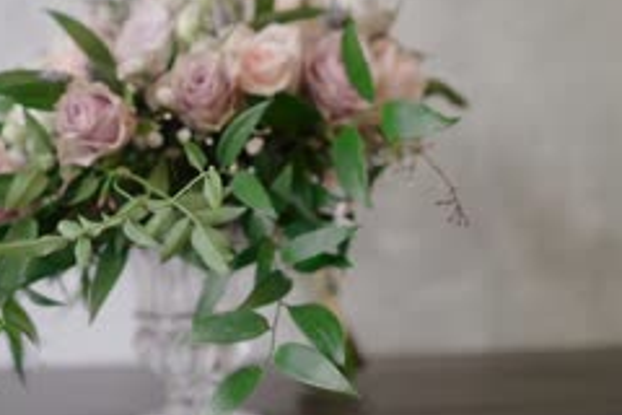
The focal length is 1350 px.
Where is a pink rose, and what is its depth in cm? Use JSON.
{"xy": [330, 81], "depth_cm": 82.3}
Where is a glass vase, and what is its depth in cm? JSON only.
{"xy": [182, 361], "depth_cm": 88.3}
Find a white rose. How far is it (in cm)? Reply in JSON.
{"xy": [143, 40], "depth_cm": 81.5}
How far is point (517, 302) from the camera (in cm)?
120.8
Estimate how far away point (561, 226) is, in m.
1.200
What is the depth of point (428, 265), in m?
1.213
